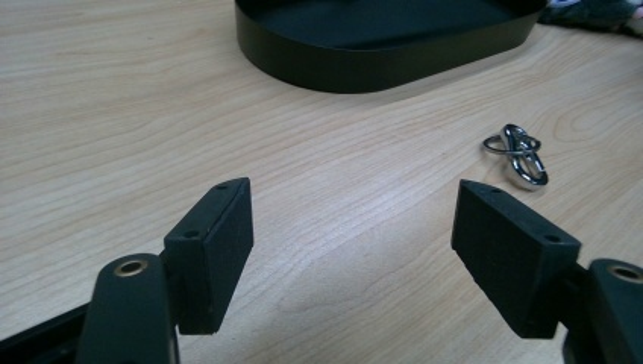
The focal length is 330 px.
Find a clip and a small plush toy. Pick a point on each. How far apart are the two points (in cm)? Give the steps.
Clip: pixel (530, 178), depth: about 17.4 cm
Small plush toy: pixel (613, 15), depth: about 31.6 cm
Gap in the image plane: about 23.3 cm
Depth gap = 31.6 - 17.4 = 14.2 cm
Distance = sqrt(gap in the image plane^2 + depth gap^2) = sqrt(23.3^2 + 14.2^2) = 27.3 cm
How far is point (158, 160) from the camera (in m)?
0.168
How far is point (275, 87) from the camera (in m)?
0.219
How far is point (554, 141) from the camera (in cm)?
21.0
